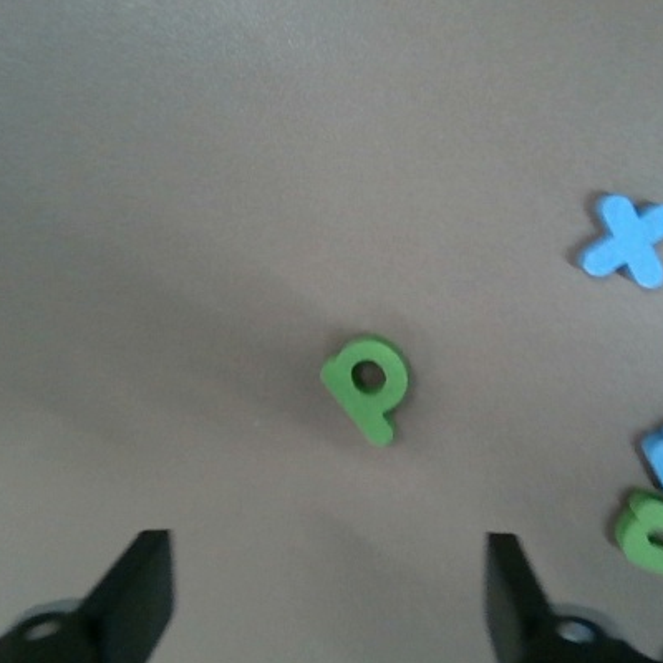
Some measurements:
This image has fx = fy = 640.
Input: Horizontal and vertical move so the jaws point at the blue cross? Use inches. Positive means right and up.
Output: 3.5, 3.6
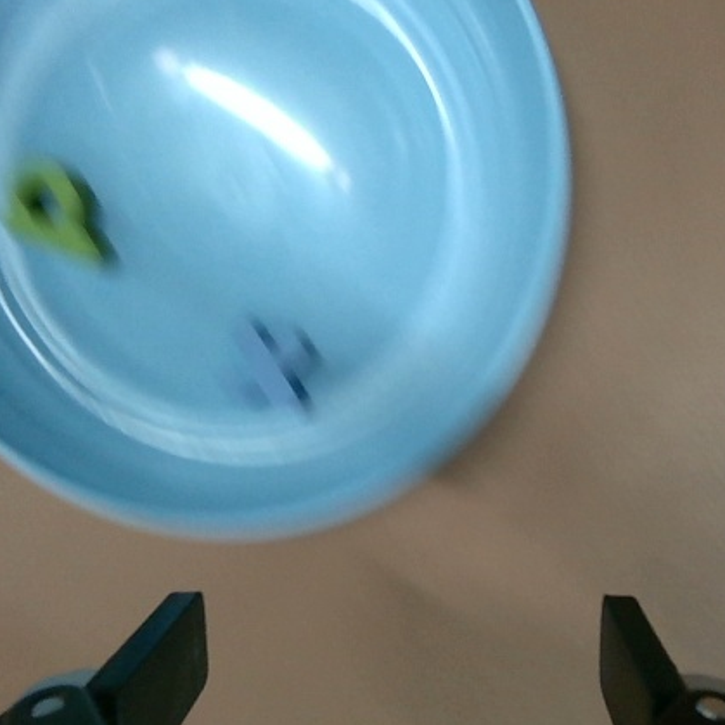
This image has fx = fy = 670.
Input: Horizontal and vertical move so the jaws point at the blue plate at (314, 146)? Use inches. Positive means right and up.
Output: -1.1, 5.0
